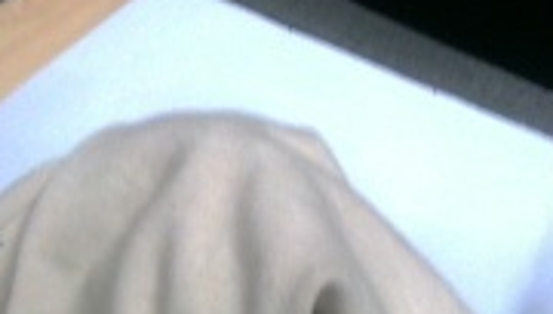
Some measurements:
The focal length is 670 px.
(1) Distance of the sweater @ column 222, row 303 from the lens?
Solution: 22.7 centimetres
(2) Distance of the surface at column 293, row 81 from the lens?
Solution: 50.6 centimetres
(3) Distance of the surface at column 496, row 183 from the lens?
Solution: 46.3 centimetres
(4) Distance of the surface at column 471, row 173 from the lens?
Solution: 46.6 centimetres
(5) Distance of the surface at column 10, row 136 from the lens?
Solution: 42.9 centimetres
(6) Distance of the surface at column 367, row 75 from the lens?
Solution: 52.2 centimetres
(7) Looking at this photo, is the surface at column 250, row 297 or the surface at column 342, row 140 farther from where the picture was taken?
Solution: the surface at column 342, row 140
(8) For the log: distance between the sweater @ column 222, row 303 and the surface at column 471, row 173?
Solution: 28.6 centimetres
